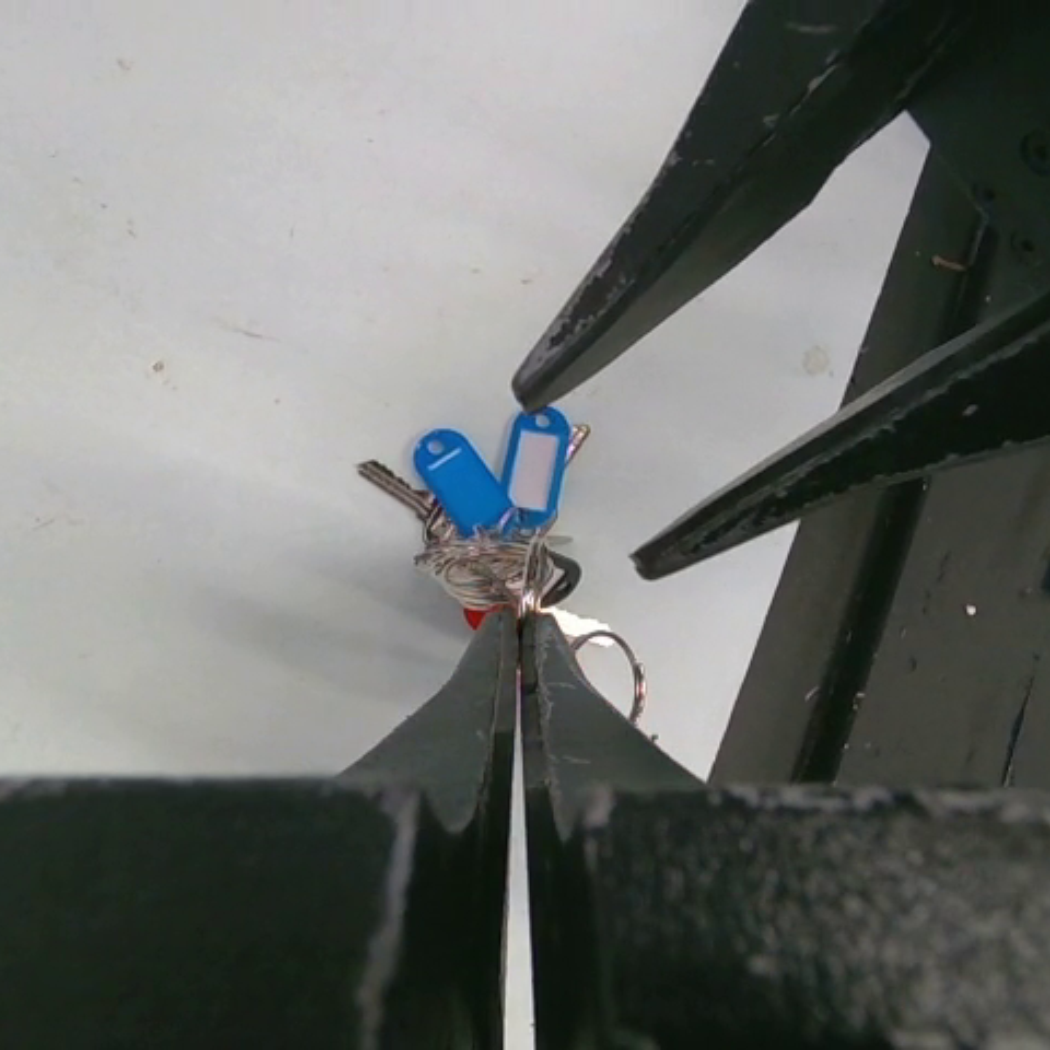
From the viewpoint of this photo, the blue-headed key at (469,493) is 31.4 centimeters away.
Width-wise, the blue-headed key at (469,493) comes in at 2.2 centimeters.
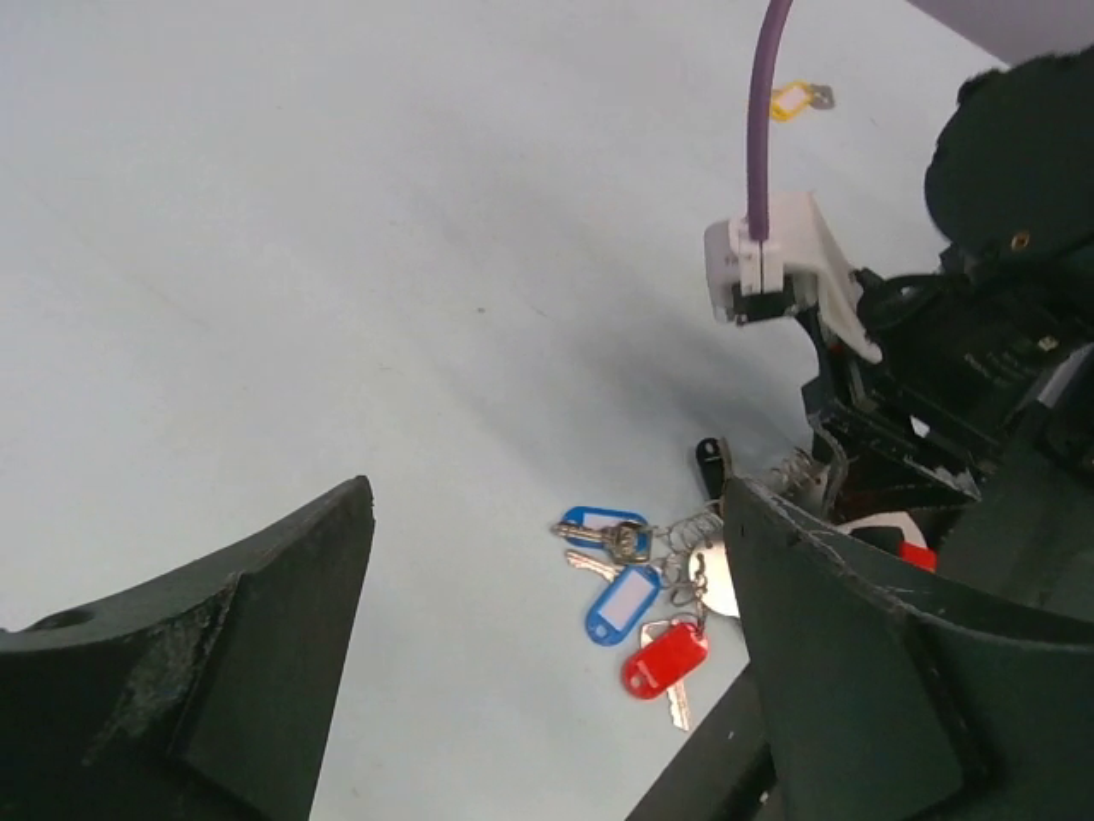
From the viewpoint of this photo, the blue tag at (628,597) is 34.4 centimeters away.
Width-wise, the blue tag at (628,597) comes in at 2.3 centimeters.
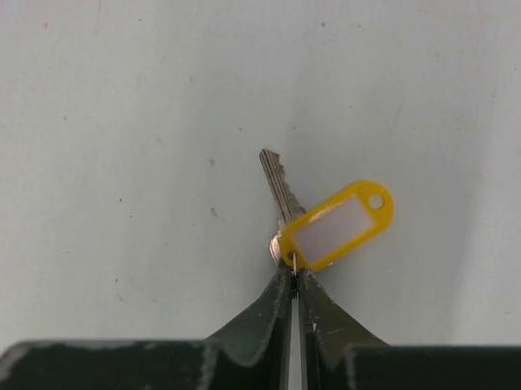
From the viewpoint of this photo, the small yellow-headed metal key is 15.2 centimeters away.
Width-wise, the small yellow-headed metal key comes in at 2.2 centimeters.
